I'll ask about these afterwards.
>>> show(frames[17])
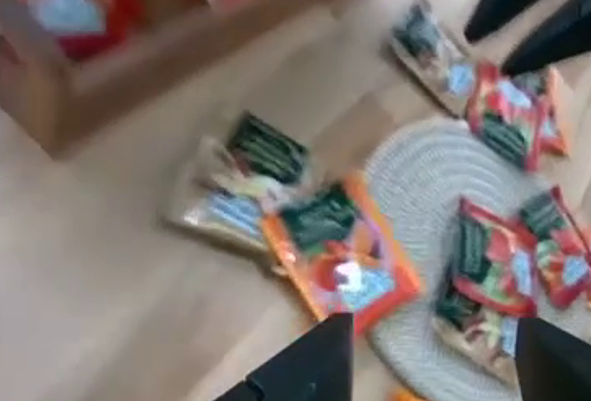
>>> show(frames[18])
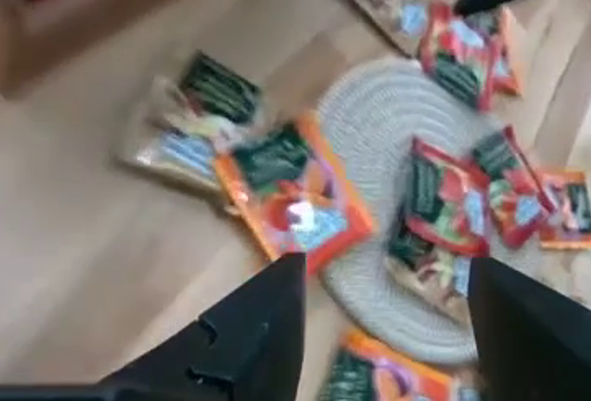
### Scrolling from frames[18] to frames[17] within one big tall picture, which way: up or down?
up

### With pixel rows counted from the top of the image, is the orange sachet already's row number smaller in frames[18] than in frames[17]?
yes

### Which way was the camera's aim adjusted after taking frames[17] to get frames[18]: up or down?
down

